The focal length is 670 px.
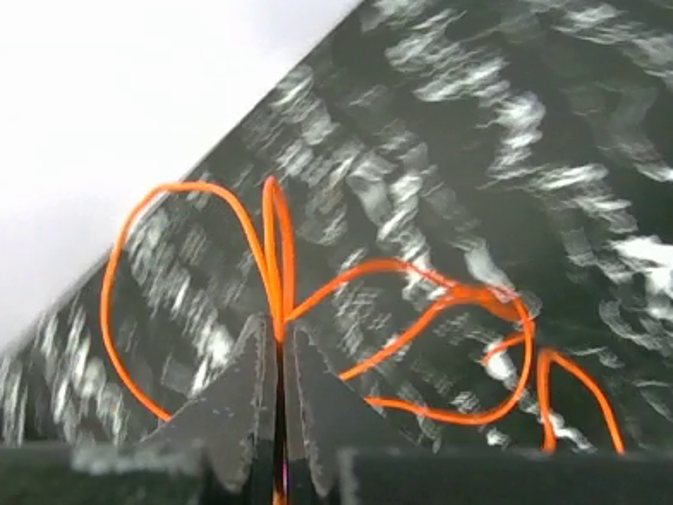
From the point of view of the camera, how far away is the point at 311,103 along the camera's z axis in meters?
0.634

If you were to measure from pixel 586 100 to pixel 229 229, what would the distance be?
328mm

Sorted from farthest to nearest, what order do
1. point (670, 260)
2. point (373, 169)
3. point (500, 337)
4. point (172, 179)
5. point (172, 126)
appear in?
point (172, 179), point (172, 126), point (373, 169), point (500, 337), point (670, 260)

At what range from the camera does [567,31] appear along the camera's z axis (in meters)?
0.536

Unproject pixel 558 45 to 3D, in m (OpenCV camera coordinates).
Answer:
(0.173, -0.162, 0.536)

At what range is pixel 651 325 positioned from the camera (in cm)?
45.3

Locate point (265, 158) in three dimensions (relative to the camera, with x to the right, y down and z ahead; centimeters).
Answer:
(-6.9, -9.0, 64.2)

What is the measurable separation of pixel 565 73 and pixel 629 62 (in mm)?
44

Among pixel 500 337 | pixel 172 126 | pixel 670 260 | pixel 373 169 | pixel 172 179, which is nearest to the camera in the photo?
pixel 670 260

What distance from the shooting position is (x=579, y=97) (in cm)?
51.8

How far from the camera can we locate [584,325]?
47.2 cm

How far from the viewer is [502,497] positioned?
34 mm

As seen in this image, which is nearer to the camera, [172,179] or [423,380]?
[423,380]

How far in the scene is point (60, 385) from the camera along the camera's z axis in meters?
0.688

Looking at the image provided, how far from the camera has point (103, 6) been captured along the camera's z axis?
1.639ft

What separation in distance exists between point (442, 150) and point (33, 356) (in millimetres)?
492

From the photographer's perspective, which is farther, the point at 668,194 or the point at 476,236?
the point at 476,236

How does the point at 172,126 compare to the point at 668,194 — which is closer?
the point at 668,194

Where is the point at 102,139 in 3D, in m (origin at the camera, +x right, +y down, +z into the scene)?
(-0.211, -0.101, 0.592)

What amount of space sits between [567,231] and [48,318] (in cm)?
54.2

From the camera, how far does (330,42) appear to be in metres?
0.644

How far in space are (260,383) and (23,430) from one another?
69.3cm

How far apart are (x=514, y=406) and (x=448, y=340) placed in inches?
2.61
